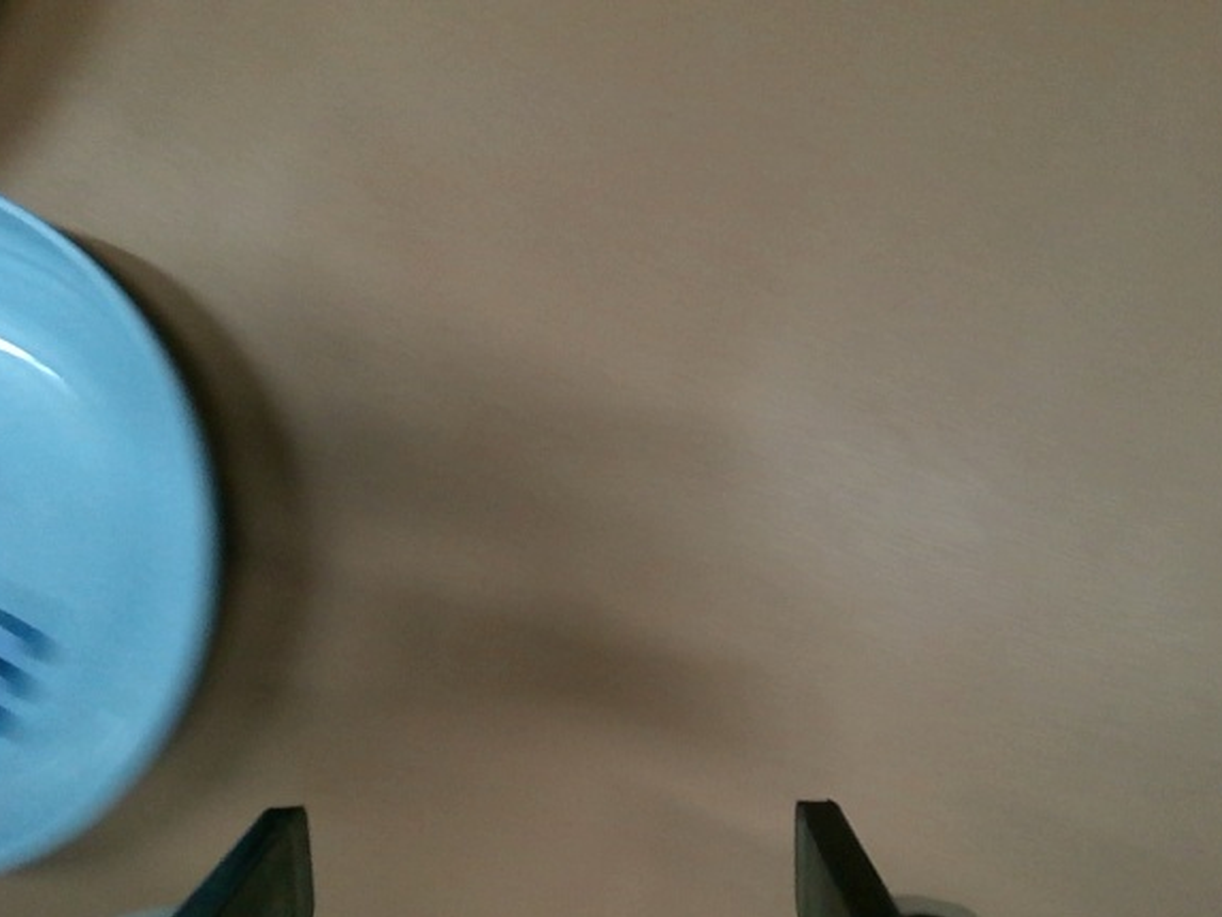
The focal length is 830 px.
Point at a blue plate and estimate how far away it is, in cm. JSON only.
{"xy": [71, 523], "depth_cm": 24.2}
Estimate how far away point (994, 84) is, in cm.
22.2
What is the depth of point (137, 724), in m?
0.235
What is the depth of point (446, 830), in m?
0.244
